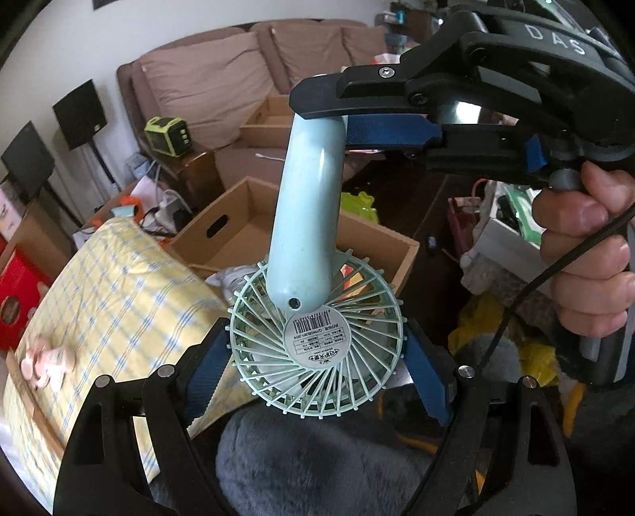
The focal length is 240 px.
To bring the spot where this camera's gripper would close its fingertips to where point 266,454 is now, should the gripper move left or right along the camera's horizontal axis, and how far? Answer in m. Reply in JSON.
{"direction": "left", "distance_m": 0.036}

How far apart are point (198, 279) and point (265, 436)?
19.8 cm

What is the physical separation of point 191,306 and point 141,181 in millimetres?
716

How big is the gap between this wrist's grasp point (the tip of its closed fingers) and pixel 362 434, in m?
0.12

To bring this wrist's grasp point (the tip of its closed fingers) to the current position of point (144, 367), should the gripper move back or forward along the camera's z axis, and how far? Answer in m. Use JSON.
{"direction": "forward", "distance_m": 0.048}

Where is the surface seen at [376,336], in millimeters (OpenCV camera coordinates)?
(25, 34, 96)

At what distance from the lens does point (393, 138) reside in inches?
3.94

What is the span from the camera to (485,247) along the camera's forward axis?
1.436ft

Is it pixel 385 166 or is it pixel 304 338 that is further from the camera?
pixel 385 166

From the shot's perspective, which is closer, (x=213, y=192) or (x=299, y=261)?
(x=299, y=261)

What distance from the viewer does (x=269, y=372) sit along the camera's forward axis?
0.09m

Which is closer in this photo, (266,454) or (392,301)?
(392,301)

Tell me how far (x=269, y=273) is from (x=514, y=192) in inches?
21.86

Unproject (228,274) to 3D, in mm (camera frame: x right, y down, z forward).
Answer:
(-136, 28, 364)

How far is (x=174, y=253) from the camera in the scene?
0.40 metres

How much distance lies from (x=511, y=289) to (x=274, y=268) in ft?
2.10

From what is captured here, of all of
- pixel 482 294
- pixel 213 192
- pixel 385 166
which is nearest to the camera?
pixel 213 192

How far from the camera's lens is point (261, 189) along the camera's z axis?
498 mm

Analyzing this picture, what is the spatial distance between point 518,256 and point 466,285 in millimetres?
194

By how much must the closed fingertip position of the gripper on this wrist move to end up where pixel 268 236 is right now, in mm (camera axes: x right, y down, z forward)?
(-105, -79, 412)

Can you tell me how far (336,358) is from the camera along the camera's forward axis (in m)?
0.09

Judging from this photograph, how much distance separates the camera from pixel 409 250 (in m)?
0.35

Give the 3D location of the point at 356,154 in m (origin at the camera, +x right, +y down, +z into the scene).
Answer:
(0.138, -0.336, 0.761)

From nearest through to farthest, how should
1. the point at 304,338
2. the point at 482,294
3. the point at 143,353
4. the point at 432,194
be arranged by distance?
the point at 304,338
the point at 143,353
the point at 482,294
the point at 432,194

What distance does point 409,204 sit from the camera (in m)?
1.14

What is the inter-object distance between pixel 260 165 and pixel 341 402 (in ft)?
2.34

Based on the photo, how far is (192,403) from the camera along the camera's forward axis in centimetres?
6.2
